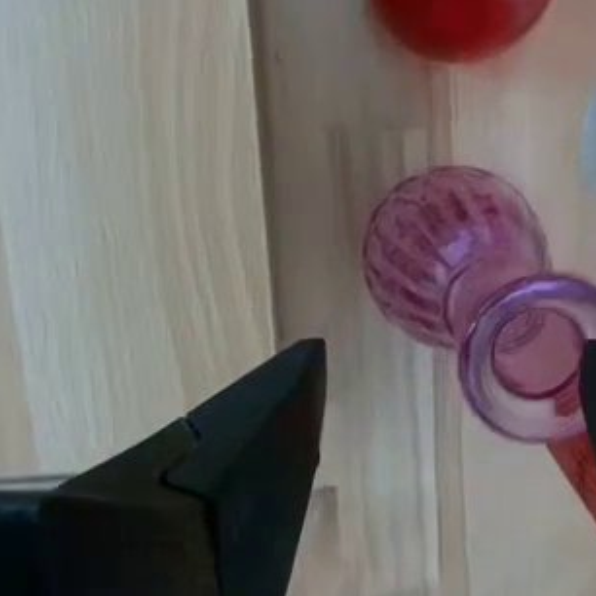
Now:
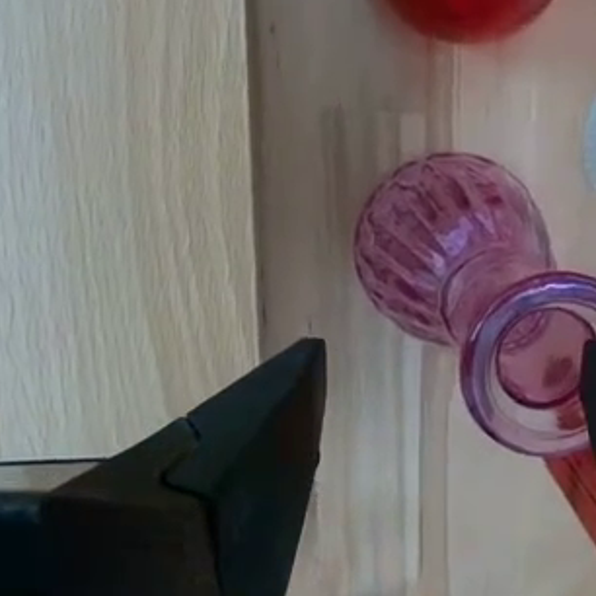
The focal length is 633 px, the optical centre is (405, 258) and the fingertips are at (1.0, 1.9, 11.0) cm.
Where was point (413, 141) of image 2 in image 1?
[416, 156]
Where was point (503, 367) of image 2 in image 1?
[499, 363]
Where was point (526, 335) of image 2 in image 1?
[523, 335]
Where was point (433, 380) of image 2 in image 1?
[444, 383]
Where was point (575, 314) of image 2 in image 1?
[565, 314]
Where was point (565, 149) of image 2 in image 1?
[561, 158]
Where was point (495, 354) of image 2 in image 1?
[490, 352]
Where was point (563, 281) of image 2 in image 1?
[549, 282]
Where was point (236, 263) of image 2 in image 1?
[252, 278]
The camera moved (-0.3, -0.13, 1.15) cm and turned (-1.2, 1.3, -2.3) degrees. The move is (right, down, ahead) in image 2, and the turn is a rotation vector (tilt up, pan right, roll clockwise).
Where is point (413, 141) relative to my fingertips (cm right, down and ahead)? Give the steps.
Same point in image 1: (416, 156)
Lens distortion: small
With the camera's turn undone = (416, 156) rotated by (1.2, -1.3, 2.3) degrees = (406, 143)
Parallax in x = 406 - 413 = -7 px, too small to triangulate
Estimated depth: about 24.5 cm
Right of the camera = (x - centre x) * depth / focal length = (413 - 405) * 24.5 / 633 = 0.3 cm
Down from the camera = (y - centre y) * depth / focal length = (141 - 258) * 24.5 / 633 = -4.5 cm
From the fingertips = (right, down, depth) - fingertips = (0.3, -4.5, 24.5) - (1.0, 1.9, 11.0) = (-0.7, -6.4, 13.5) cm
Would the fingertips close on that exact spot? no
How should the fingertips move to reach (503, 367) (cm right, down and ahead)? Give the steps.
Same point in image 1: (499, 363)
Lens distortion: small
With the camera's turn undone = (499, 363) rotated by (1.2, -1.3, 2.3) degrees = (480, 353)
Parallax in x = 480 - 503 = -23 px
Pixels from centre = 480 - 405 = 75 px
Depth = (focal length * move right - pixels from centre * move ahead) / parallax = (633 * (-0.3) - 75 * 1.15) / (-23) = (-189.9 - 86.25) / (-23) = -276.15 / (-23) = 12.0 cm
Right of the camera = (x - centre x) * depth / focal length = (503 - 405) * 12.0 / 633 = 1.9 cm
Down from the camera = (y - centre y) * depth / focal length = (367 - 258) * 12.0 / 633 = 2.1 cm
From the fingertips = (right, down, depth) - fingertips = (1.9, 2.1, 12.0) - (1.0, 1.9, 11.0) = (0.9, 0.2, 1.0) cm
Would the fingertips close on that exact spot? maybe
